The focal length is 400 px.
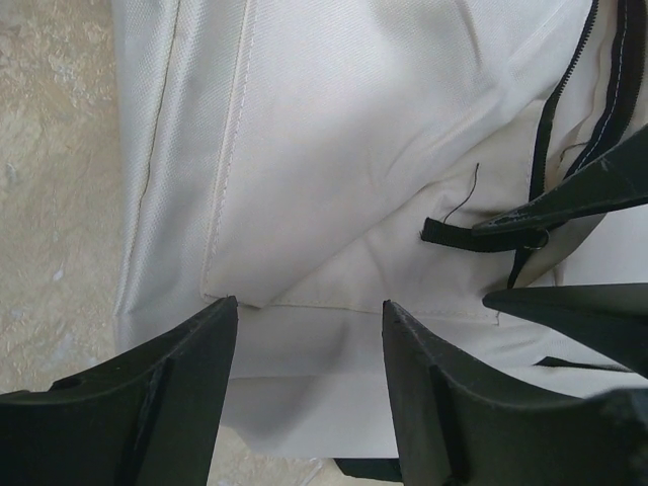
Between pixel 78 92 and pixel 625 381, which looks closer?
pixel 78 92

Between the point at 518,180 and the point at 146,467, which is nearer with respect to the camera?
the point at 146,467

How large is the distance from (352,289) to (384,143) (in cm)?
6.6

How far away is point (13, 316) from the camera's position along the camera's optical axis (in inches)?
7.51

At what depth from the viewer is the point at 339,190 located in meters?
0.171

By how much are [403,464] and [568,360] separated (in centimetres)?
15.0

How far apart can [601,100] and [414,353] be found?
0.198m

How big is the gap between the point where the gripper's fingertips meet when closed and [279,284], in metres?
0.025

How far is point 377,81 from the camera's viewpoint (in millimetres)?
167

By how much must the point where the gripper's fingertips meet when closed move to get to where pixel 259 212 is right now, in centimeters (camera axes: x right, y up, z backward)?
(-2.1, 3.8, -1.4)

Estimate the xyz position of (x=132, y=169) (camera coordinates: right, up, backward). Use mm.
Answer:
(-65, 25, -129)

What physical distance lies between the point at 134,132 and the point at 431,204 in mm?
127

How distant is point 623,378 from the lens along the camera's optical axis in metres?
0.214

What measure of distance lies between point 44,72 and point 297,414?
0.660 ft

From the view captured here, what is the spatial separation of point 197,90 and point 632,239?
226 millimetres

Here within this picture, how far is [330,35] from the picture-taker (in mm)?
161

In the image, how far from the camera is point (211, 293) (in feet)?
0.518

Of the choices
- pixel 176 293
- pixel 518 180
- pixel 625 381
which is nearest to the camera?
pixel 176 293

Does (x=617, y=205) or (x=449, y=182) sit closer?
(x=617, y=205)

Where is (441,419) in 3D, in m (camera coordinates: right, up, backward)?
(0.021, -0.032, -0.073)

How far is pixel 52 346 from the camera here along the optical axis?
0.194 meters

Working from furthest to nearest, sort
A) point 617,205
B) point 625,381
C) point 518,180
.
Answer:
1. point 625,381
2. point 518,180
3. point 617,205

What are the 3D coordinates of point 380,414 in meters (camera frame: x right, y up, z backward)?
(0.024, -0.082, -0.192)

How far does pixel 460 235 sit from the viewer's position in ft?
0.598

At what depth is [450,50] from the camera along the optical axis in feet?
0.544

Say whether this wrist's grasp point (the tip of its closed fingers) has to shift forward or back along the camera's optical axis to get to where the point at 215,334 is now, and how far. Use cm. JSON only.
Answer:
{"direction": "back", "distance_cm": 2.8}

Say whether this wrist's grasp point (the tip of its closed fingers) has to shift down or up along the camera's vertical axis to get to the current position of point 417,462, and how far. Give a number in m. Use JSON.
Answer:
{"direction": "down", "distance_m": 0.026}
